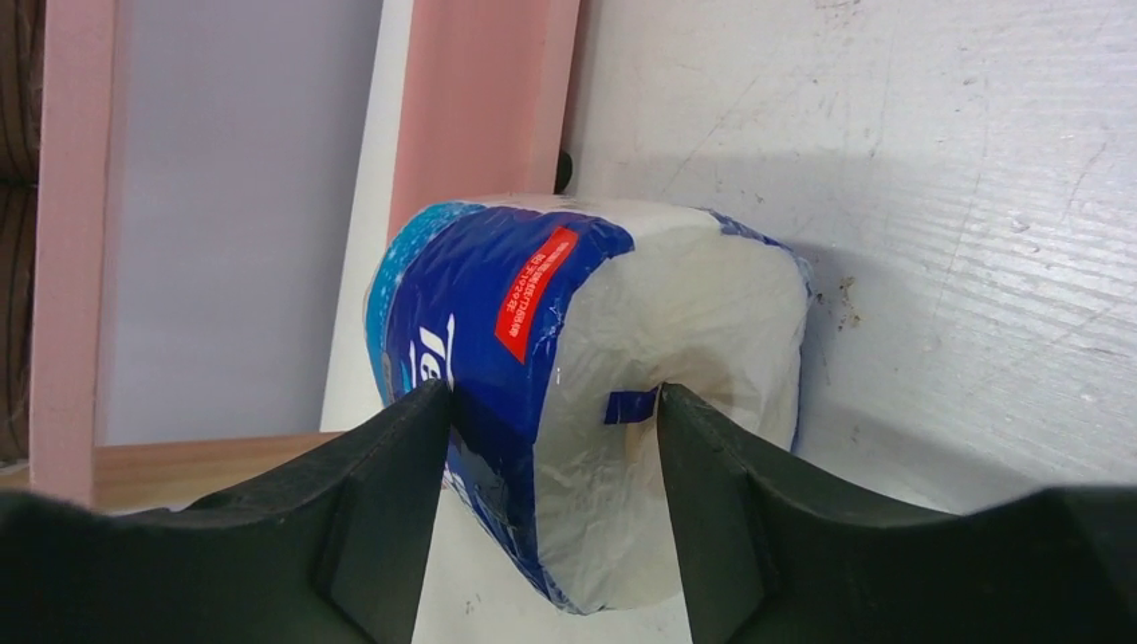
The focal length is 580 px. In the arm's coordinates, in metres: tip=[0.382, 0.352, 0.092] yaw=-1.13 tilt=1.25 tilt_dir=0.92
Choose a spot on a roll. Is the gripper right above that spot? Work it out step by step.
Roll: at (558, 302)
Going straight down, the gripper lands at: (552, 392)
Gap right in the picture ≈ 0.028 m
Gap up in the picture ≈ 0.018 m
Picture right, in the arm's axes = (cos(yaw), sin(yaw)) = (cos(-1.13), sin(-1.13)) = (0.427, -0.904)
Picture up, in the arm's axes = (-sin(yaw), cos(yaw)) = (0.904, 0.427)
Move = gap right × picture right + gap up × picture up = 0.028 × (0.427, -0.904) + 0.018 × (0.904, 0.427) = (0.028, -0.018) m
New position = tip + move = (0.382, 0.352) + (0.028, -0.018) = (0.410, 0.334) m
Length of the move = √(0.028² + (-0.018)²) = 0.033 m
Lined up (within 0.02 m)? 0.033 ≥ 0.02, so no
